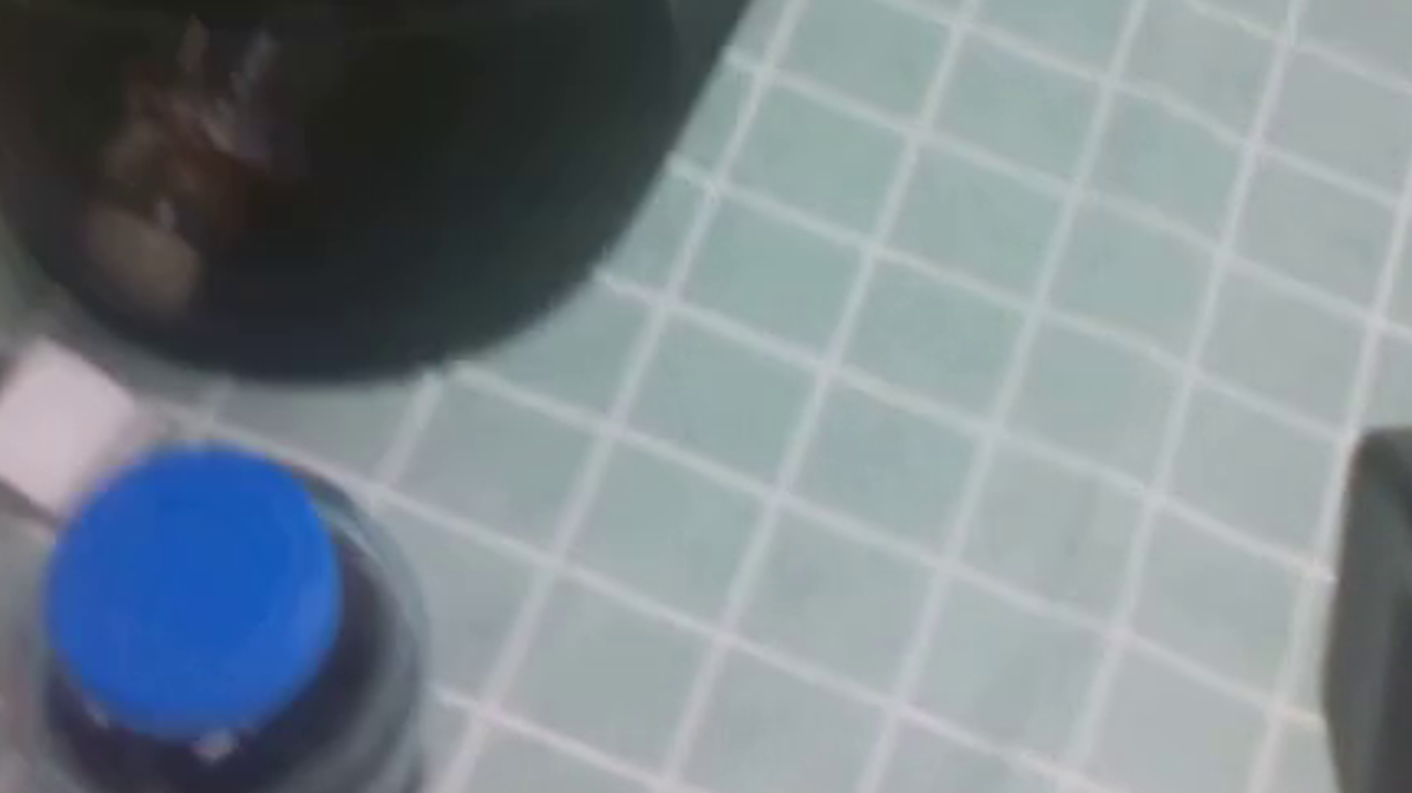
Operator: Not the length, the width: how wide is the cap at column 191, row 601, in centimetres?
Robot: 4.7 centimetres
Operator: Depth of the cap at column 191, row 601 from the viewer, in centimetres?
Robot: 33.3 centimetres
